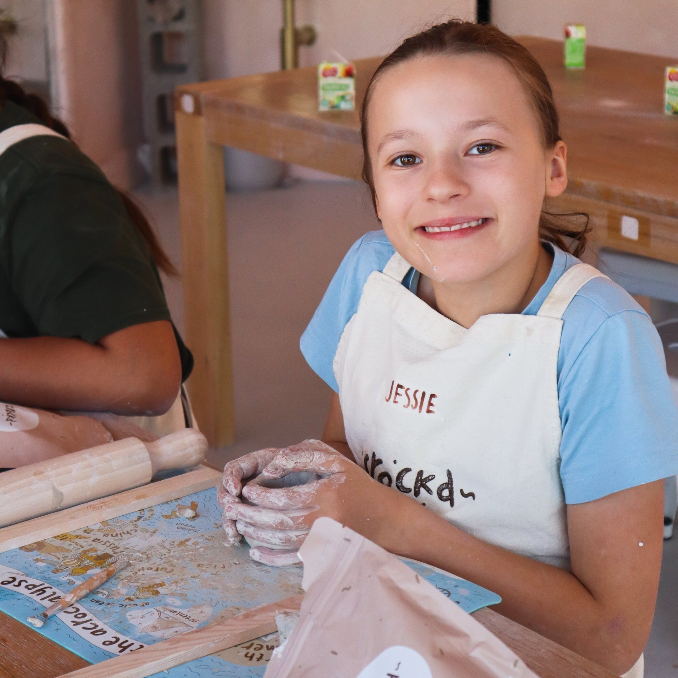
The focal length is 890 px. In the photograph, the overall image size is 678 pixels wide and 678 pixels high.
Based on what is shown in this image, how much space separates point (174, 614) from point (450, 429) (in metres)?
0.34

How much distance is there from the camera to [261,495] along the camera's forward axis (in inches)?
30.2

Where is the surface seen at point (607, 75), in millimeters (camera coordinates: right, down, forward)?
(750, -735, 2484)

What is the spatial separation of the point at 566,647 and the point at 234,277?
122 inches

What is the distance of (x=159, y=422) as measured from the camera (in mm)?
1298

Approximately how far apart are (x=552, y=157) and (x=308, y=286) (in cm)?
271

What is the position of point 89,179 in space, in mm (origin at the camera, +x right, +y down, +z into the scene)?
(-352, -225, 1258)

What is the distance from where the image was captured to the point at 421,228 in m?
0.87

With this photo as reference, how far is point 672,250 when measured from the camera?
1.47 meters

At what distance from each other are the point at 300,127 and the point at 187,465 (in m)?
1.29

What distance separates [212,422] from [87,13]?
8.82 feet

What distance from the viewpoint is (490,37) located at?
880mm

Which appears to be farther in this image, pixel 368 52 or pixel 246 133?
pixel 368 52

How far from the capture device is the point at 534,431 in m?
0.85

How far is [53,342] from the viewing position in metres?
1.16

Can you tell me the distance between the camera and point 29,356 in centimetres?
114

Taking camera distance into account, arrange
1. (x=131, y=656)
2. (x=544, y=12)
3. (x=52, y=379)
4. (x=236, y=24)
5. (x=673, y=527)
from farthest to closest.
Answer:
(x=236, y=24) → (x=544, y=12) → (x=673, y=527) → (x=52, y=379) → (x=131, y=656)

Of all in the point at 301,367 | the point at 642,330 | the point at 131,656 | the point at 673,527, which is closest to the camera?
the point at 131,656

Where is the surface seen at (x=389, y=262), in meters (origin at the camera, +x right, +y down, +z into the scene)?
(0.06, -0.09, 1.04)

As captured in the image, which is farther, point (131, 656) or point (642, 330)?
point (642, 330)

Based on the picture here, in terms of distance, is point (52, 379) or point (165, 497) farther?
point (52, 379)

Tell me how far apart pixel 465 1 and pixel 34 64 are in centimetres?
207

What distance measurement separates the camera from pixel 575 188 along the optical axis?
1.56m
